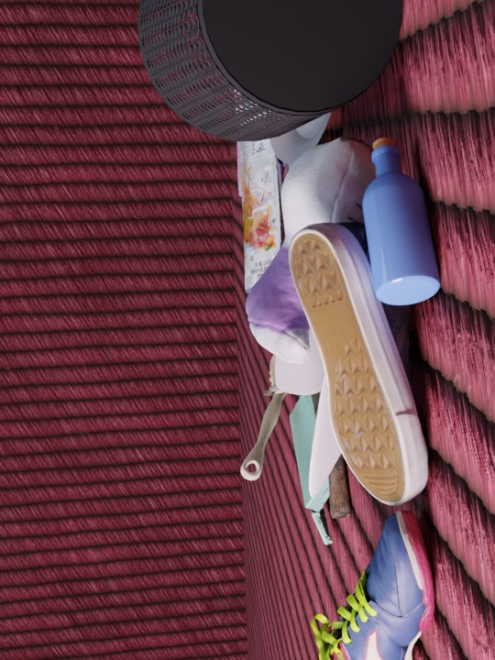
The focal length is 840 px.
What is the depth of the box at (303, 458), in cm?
114.9
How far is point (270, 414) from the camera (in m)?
1.161
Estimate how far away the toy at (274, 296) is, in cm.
75.5
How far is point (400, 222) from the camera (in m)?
0.610
